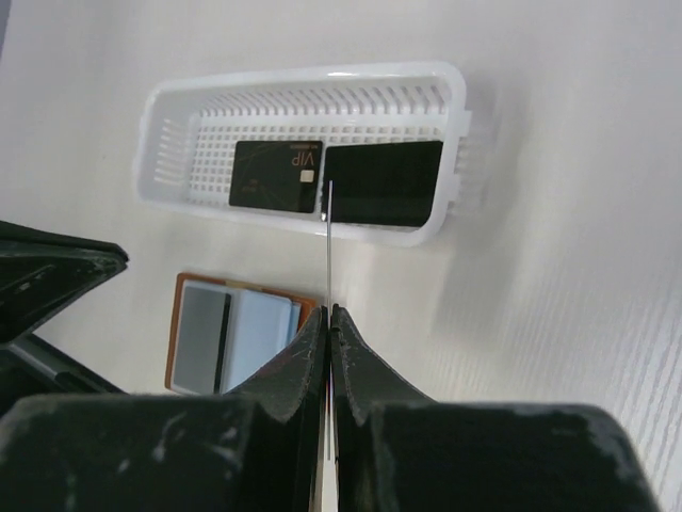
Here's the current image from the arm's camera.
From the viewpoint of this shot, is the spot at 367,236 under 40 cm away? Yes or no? yes
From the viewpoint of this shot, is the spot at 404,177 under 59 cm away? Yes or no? yes
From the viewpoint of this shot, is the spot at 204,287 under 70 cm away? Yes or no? yes
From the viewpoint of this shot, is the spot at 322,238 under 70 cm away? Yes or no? yes
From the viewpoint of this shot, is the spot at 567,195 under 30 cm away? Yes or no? yes
